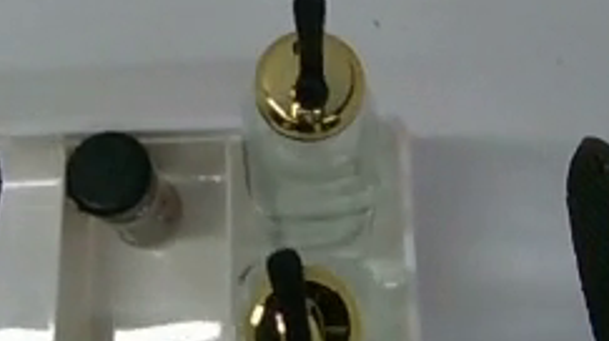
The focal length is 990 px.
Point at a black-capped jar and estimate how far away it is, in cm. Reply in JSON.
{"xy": [114, 184], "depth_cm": 45.9}
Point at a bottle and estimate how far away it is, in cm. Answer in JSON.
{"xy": [314, 149], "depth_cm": 33.3}
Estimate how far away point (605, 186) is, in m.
0.13
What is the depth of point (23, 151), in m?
0.52
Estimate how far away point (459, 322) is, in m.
0.54
